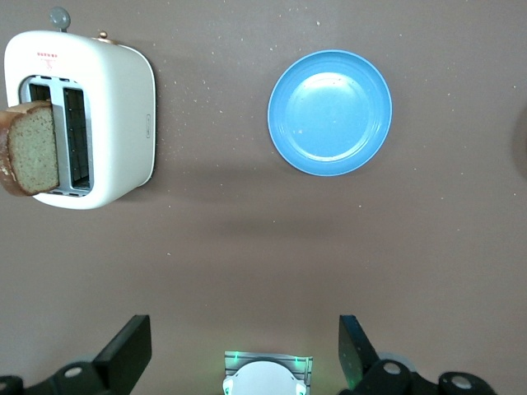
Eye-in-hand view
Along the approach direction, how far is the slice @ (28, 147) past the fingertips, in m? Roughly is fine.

About 0.21 m.

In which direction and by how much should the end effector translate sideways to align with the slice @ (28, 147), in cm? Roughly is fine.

26 cm to the left.

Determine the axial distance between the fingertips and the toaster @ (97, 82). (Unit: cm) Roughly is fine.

About 23 cm.

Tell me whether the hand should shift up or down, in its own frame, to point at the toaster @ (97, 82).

Up.

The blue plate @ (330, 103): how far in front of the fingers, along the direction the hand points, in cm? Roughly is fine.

About 38 cm.

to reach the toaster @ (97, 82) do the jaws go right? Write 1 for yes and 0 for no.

0

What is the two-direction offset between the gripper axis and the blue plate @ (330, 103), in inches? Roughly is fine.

5 in to the right, 8 in up.

